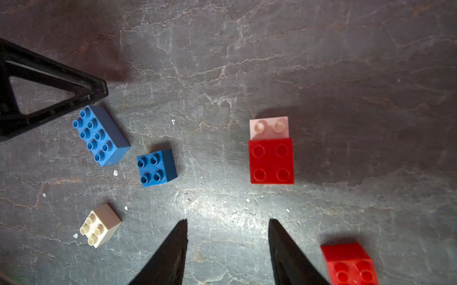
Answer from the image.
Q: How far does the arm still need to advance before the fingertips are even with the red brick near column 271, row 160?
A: 1.5 in
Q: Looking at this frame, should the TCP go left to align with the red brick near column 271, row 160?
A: no
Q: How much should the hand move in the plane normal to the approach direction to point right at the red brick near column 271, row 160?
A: 1.3 in to the right, 0.9 in up
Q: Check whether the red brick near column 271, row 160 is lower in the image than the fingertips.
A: no
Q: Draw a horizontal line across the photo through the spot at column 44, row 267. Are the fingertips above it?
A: yes
